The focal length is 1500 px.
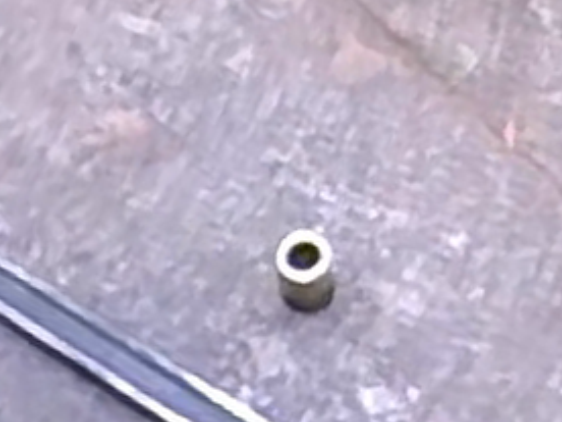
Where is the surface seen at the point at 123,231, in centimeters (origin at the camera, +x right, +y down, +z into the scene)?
(-6.4, 0.8, 60.6)

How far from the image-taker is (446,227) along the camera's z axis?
23.50 inches

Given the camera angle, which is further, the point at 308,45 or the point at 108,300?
the point at 308,45

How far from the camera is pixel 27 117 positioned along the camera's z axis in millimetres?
638

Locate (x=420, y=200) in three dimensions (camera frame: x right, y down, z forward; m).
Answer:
(0.056, -0.004, 0.604)

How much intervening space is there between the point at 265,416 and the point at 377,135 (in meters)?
0.13

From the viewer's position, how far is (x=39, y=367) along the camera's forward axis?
1.892 ft

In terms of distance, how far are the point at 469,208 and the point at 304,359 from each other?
93 millimetres

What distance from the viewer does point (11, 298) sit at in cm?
58.1

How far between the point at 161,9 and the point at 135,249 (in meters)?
0.12

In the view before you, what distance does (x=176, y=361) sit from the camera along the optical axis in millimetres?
571

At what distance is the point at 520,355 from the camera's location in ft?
1.86

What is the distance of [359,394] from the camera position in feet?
1.85

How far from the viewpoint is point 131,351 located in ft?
1.87

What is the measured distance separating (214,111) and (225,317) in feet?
0.32

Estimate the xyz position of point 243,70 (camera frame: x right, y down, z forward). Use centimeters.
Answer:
(-1.6, -6.1, 64.5)

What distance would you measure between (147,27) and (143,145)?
59 millimetres

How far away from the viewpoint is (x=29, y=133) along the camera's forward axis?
0.63 m

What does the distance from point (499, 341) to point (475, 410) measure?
30 mm
